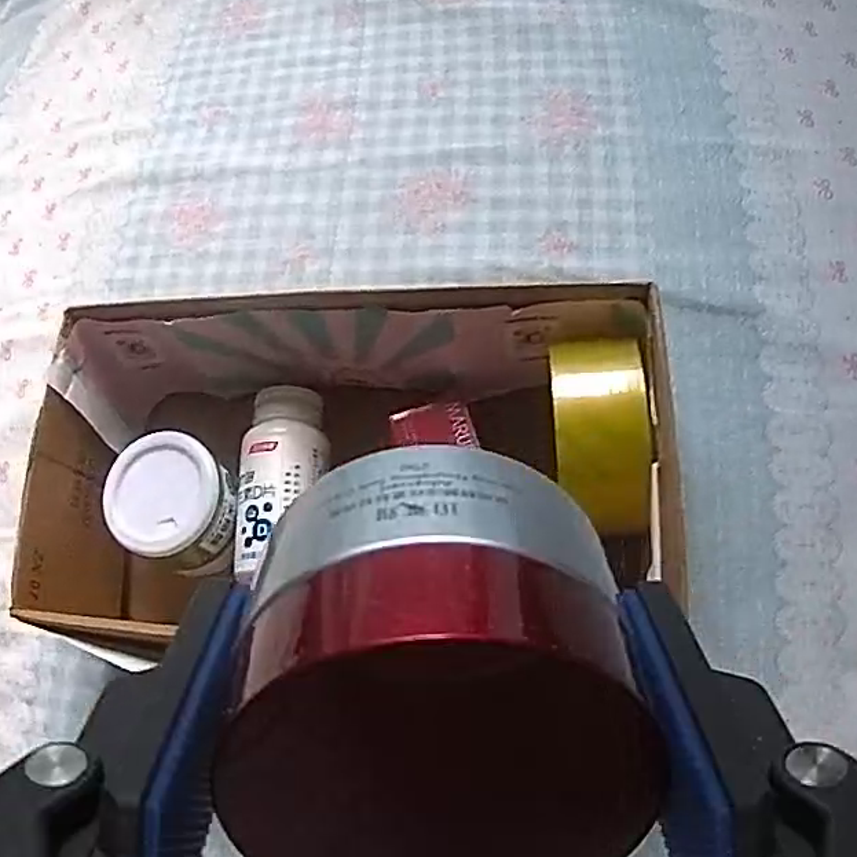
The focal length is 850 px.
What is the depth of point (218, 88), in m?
0.62
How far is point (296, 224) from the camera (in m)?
0.55
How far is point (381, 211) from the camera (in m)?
0.54
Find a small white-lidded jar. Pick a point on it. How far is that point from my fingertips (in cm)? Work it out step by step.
Where the fingertips would meet: at (437, 624), depth ≈ 12.9 cm
Small white-lidded jar: at (169, 501), depth ≈ 42.8 cm
Forward = object depth - fingertip depth = 42.8 - 12.9 = 29.9 cm
Right of the fingertips ≈ -13.8 cm
Down from the fingertips ≈ 2.1 cm
Distance = √(forward² + right² + down²) = √(29.9² + (-13.8)² + 2.1²) = 33.0 cm
